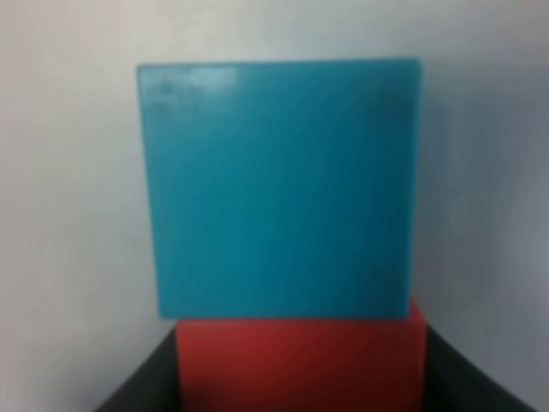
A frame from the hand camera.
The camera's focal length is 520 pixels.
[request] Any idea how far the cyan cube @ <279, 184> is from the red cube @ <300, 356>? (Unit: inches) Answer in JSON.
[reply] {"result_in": 1.3}
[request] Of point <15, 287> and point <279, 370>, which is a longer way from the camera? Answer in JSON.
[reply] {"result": "point <15, 287>"}
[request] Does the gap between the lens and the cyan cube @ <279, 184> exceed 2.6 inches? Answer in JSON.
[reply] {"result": true}
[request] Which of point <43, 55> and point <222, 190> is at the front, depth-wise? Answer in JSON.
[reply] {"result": "point <222, 190>"}
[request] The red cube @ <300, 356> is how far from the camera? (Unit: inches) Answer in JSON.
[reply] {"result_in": 4.0}
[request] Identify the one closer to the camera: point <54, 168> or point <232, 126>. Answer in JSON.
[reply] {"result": "point <232, 126>"}
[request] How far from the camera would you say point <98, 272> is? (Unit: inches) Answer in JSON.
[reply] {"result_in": 5.4}
